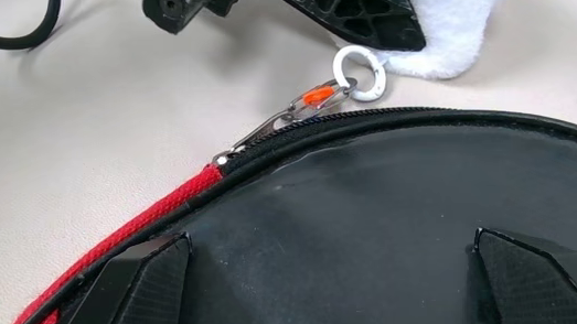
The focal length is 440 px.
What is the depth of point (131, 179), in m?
0.13
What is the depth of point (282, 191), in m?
0.11
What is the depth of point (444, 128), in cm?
12.1
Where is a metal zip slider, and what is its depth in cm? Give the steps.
Pixel: (328, 95)
Opposite edges: (233, 144), (357, 82)
Apparent span = √((357 - 233)² + (144 - 82)²) = 139 px
Real span ≈ 4.6 cm
Depth = focal length × real span / apparent span = 440 × 4.6 / 139 = 14.6 cm
